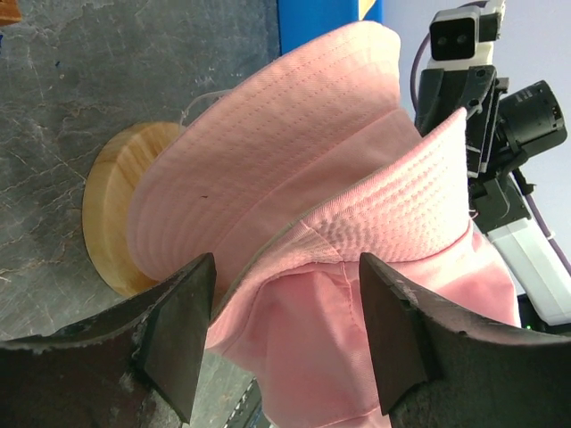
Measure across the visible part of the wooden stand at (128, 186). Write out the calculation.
True size ≈ 12.5 cm
Endpoints: (110, 287), (141, 123)
Size in the image = √((141 - 110)² + (287 - 123)²) = 167 px
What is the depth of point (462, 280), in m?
0.191
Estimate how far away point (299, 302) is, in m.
0.164
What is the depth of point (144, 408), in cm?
7.7
